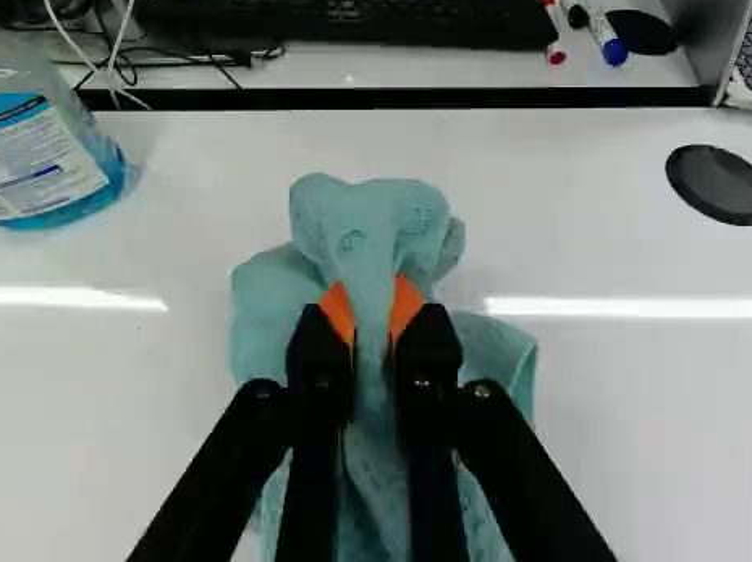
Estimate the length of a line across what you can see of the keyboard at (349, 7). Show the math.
True size ≈ 42.5 cm
Edges: (148, 0), (547, 14)
Size in the image = √((547 − 148)² + (14 − 0)²) = 399 px
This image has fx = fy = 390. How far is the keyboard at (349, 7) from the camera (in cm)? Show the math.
Distance = focal length × true size ÷ size in the image = 390 × 42.5 ÷ 399 = 41.5 cm
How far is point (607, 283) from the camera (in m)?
0.284
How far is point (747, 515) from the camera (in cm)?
20.7
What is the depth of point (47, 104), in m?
0.242
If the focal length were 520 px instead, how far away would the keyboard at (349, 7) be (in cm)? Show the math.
Distance = focal length × true size ÷ size in the image = 520 × 42.5 ÷ 399 = 55.4 cm
